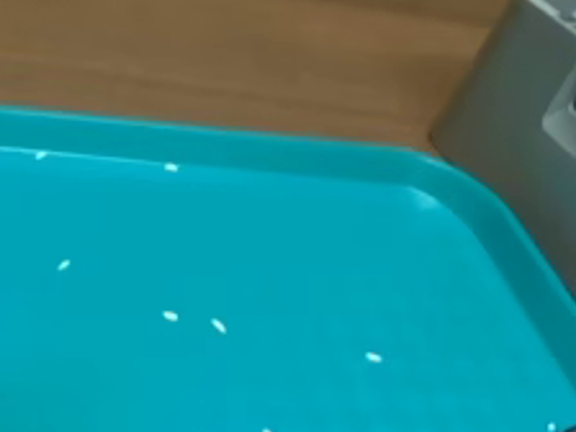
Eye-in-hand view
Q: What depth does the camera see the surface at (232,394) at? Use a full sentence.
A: The estimated depth of the surface at (232,394) from the camera is 0.312 m.
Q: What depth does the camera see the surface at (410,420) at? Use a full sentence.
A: The estimated depth of the surface at (410,420) from the camera is 0.335 m.
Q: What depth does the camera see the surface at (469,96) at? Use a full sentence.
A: The estimated depth of the surface at (469,96) from the camera is 0.500 m.
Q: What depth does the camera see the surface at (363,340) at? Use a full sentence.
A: The estimated depth of the surface at (363,340) from the camera is 0.361 m.
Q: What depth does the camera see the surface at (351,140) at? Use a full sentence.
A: The estimated depth of the surface at (351,140) from the camera is 0.492 m.
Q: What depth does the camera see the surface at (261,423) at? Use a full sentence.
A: The estimated depth of the surface at (261,423) from the camera is 0.308 m.
